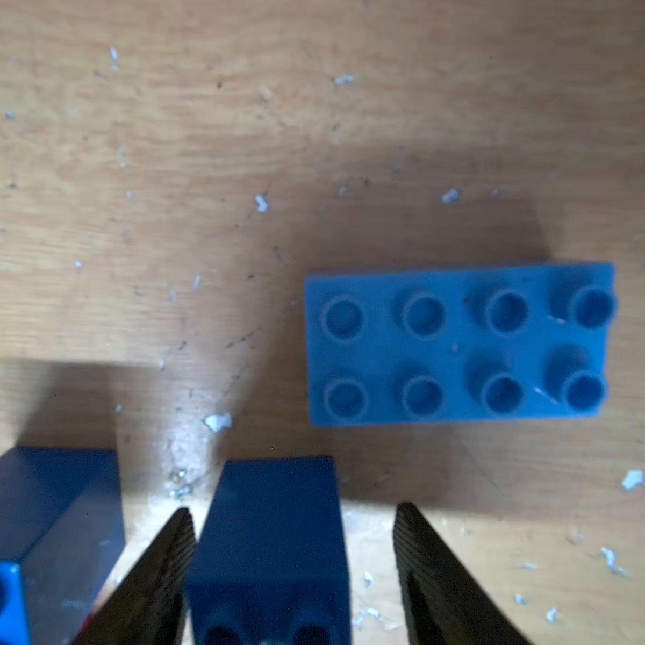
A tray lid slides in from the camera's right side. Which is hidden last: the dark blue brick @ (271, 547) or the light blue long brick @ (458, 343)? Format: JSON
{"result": "the dark blue brick"}
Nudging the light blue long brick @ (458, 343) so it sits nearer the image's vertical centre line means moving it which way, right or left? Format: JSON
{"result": "left"}
